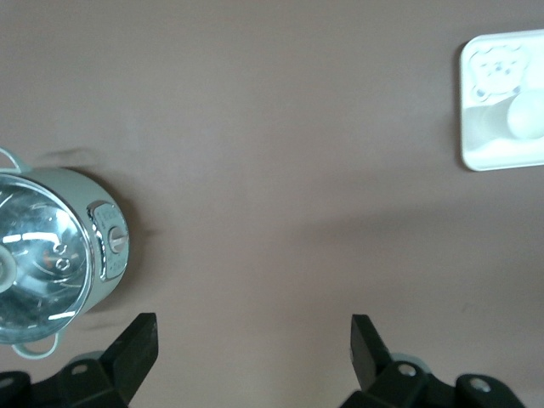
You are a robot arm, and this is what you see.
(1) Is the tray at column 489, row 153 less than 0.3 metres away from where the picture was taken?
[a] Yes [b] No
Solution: [b] No
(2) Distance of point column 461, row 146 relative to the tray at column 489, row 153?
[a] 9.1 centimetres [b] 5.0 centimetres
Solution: [b] 5.0 centimetres
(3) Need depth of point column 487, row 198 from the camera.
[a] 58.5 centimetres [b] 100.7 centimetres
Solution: [a] 58.5 centimetres
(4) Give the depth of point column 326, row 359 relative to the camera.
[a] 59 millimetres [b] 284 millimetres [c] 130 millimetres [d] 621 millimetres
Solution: [d] 621 millimetres
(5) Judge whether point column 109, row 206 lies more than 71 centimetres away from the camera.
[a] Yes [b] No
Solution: [b] No
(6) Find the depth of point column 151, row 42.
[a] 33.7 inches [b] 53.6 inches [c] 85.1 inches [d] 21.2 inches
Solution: [d] 21.2 inches
